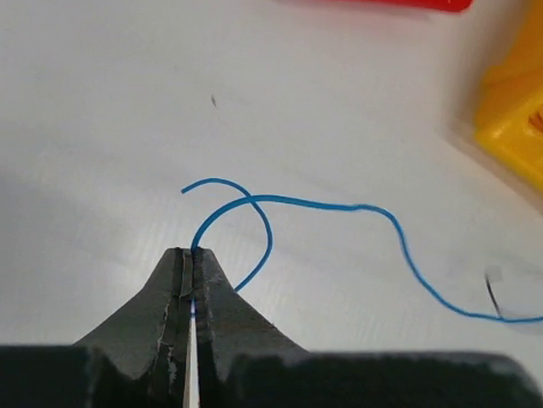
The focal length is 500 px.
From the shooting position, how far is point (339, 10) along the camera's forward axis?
345 millimetres

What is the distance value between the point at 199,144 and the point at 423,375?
28.3 centimetres

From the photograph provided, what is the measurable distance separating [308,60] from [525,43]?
0.503 feet

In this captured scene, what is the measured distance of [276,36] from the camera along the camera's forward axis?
1.075ft

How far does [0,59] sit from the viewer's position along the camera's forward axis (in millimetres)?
265

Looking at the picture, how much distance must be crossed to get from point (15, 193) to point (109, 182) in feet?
0.18

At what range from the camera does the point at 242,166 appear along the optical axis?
316mm

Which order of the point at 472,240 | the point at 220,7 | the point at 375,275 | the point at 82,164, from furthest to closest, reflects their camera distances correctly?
the point at 472,240
the point at 375,275
the point at 220,7
the point at 82,164

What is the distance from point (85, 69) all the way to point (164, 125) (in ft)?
0.19

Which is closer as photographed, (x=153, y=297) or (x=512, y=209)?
(x=153, y=297)

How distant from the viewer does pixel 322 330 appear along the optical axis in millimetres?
330

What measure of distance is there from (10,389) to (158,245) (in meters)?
0.27

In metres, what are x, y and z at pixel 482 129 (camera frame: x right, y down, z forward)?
(0.136, -0.049, 0.347)

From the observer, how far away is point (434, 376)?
0.03 meters

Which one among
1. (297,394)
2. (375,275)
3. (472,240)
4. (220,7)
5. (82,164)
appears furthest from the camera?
(472,240)

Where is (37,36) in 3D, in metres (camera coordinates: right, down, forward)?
(-0.139, -0.099, 0.273)

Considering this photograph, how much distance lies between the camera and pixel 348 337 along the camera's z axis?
13.25 inches

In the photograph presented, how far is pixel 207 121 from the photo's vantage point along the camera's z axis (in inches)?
12.14

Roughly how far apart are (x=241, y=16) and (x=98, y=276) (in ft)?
0.62

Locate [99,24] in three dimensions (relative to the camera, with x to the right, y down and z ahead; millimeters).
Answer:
(-106, -109, 287)

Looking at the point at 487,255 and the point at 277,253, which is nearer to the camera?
the point at 277,253

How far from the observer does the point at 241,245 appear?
0.31 metres

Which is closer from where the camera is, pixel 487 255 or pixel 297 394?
pixel 297 394
